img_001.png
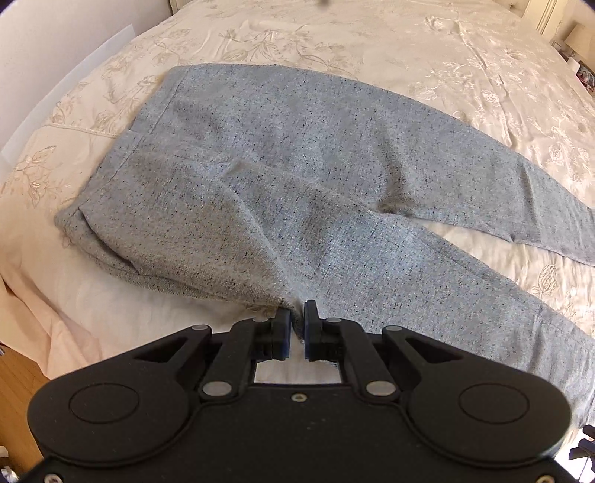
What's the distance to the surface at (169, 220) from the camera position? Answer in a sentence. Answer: In camera coordinates, the surface at (169, 220) has a depth of 9.9 in.
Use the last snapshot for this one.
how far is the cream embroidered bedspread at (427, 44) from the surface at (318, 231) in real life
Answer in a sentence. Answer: The cream embroidered bedspread at (427, 44) lies at a distance from the surface at (318, 231) of about 23.9 in.
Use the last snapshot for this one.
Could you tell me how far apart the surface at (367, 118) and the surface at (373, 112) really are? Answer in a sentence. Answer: The direct distance between the surface at (367, 118) and the surface at (373, 112) works out to 0.7 in.
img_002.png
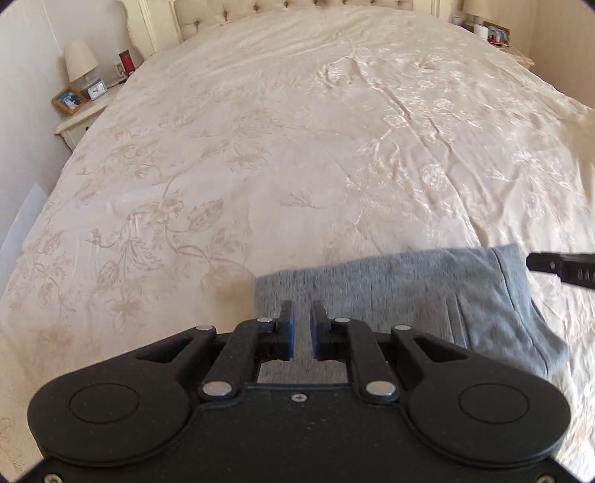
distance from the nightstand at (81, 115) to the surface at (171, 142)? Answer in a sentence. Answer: The nightstand at (81, 115) and the surface at (171, 142) are 45.8 in apart.
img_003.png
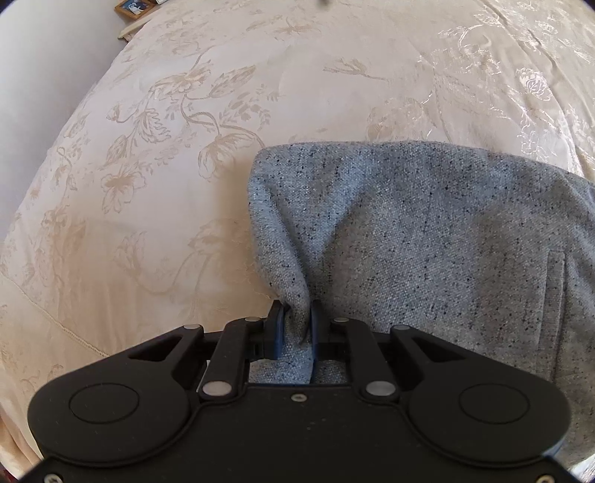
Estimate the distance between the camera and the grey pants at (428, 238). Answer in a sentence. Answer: From the viewpoint of this photo, the grey pants at (428, 238) are 4.9 in away.
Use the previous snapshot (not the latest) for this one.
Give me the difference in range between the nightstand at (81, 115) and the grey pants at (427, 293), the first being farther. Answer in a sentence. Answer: The distance from the camera to the nightstand at (81, 115) exceeds that to the grey pants at (427, 293) by 29.6 in.
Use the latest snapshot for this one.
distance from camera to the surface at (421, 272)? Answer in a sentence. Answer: Seen from the camera, the surface at (421, 272) lies at a depth of 4.8 in.
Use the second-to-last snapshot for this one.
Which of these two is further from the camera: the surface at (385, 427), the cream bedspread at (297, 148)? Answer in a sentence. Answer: Between the surface at (385, 427) and the cream bedspread at (297, 148), the more distant from the lens is the cream bedspread at (297, 148).
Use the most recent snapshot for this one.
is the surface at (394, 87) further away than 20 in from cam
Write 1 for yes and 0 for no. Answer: 0
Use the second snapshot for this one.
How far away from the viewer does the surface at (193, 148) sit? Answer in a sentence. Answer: Relative to the camera, the surface at (193, 148) sits at a depth of 18.8 in.
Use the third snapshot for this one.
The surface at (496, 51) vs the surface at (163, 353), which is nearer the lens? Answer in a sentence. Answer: Between the surface at (496, 51) and the surface at (163, 353), the one closer to the camera is the surface at (163, 353).
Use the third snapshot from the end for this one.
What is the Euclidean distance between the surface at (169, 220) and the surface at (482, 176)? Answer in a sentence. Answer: The Euclidean distance from the surface at (169, 220) to the surface at (482, 176) measures 15.8 in.
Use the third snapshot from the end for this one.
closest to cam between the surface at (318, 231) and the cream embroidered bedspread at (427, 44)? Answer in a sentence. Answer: In the comparison between the surface at (318, 231) and the cream embroidered bedspread at (427, 44), the closer to the camera is the surface at (318, 231).
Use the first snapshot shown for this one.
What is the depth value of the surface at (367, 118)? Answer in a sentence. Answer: Looking through the camera, the surface at (367, 118) is about 13.4 in away.
